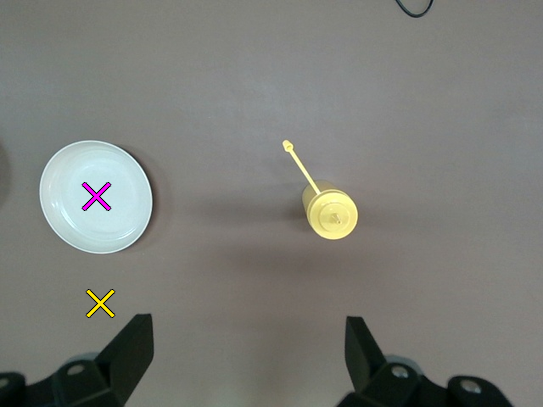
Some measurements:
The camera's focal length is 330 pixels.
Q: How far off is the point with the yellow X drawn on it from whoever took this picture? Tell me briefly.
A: Roughly 24.5 in.
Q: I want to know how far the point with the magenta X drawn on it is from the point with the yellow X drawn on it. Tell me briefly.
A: Just about 8.2 in.
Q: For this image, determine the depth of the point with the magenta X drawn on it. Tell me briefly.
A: The depth is 22.9 in.
